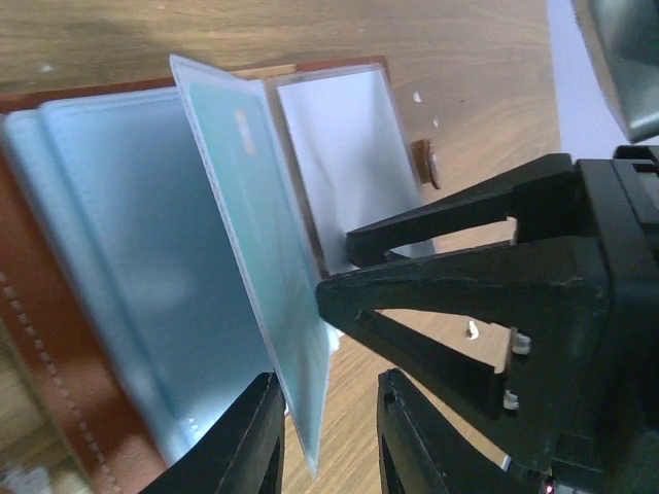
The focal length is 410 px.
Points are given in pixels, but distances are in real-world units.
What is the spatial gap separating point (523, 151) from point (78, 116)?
1.184ft

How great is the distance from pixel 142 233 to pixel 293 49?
0.09 metres

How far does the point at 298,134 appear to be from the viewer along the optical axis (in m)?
0.14

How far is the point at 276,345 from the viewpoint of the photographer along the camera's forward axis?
0.298ft

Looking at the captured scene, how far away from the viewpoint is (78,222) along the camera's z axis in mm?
84

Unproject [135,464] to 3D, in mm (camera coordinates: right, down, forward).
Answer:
(-47, 53, 98)

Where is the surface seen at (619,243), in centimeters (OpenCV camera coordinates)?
(6.4, -0.2, 8.7)

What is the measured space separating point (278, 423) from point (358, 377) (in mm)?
83

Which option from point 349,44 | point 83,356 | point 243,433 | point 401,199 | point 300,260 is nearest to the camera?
point 243,433

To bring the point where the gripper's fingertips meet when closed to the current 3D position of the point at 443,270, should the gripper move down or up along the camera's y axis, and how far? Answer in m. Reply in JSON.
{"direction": "up", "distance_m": 0.029}

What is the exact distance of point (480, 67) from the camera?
0.28 metres

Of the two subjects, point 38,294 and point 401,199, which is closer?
point 38,294

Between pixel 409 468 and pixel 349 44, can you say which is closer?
pixel 409 468

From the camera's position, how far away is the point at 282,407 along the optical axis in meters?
0.09

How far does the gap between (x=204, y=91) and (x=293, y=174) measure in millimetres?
61

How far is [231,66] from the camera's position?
12.3cm

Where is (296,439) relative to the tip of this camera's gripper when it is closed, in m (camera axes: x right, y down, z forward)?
(-0.012, 0.032, 0.046)

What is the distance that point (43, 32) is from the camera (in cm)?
8.6

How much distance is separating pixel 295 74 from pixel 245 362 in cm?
10.0

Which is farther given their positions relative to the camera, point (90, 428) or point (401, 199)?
point (401, 199)

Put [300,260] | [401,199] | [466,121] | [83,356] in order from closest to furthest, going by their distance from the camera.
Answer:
[83,356], [300,260], [401,199], [466,121]

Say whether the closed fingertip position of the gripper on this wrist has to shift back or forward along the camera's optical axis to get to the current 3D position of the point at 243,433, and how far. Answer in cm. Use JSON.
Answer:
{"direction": "back", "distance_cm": 3.0}

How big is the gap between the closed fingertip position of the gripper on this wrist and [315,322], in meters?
0.04

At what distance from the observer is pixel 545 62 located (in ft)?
1.40

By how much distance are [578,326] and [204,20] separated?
12.4cm

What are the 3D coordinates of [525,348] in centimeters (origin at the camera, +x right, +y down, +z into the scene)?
(4.7, 2.3, 9.6)

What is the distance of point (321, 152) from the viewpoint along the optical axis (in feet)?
0.50
